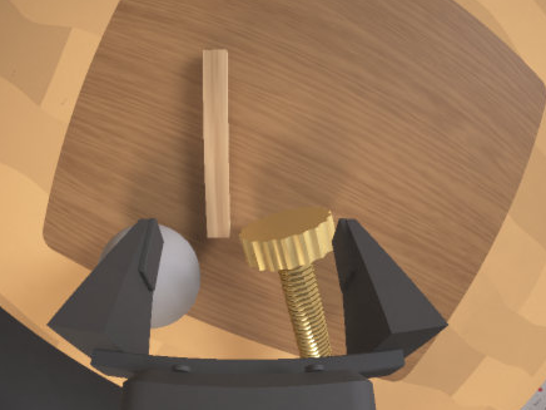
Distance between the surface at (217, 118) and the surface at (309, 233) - 7.8 cm
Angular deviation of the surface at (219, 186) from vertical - 90 deg
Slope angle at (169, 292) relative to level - 39 deg
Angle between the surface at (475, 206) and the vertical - 90 deg
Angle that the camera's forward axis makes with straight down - 13 deg
